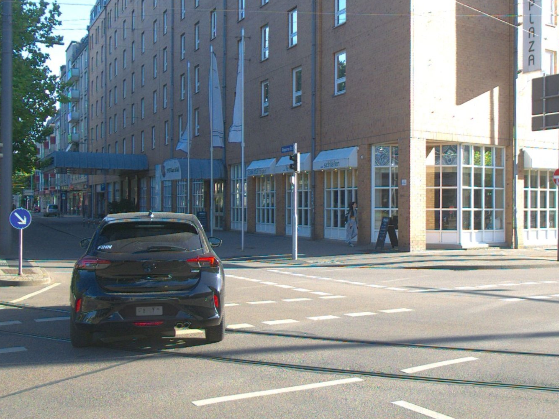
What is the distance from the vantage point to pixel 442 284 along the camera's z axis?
14.5 meters

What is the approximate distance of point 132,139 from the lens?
64343 millimetres

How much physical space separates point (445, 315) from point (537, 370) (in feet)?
11.4

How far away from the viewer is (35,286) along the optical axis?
13.7 meters

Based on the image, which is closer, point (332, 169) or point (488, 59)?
point (488, 59)

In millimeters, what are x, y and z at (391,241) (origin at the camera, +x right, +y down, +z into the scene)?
(4337, 1182, 26043)

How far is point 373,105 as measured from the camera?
2584cm

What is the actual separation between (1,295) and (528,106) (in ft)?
70.1

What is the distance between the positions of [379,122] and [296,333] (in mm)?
17824

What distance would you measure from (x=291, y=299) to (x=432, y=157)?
16.8 meters

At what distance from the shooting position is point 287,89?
32.7 m

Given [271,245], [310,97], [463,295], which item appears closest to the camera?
[463,295]

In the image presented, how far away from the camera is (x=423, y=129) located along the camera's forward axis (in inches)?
941

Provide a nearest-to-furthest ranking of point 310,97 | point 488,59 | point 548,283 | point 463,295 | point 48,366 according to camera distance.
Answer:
point 48,366 → point 463,295 → point 548,283 → point 488,59 → point 310,97

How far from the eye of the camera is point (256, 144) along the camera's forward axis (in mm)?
36331

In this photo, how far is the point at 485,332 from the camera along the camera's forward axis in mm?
8366

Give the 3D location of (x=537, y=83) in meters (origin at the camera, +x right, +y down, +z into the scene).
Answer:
(9.10, -4.23, 23.36)

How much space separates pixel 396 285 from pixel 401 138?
10.9 m

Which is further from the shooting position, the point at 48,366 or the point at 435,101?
the point at 435,101

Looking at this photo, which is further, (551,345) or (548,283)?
(548,283)

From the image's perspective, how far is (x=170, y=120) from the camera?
51.7 meters

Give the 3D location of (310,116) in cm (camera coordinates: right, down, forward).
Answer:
(140, -403, 3051)

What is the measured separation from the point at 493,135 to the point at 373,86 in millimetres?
5002
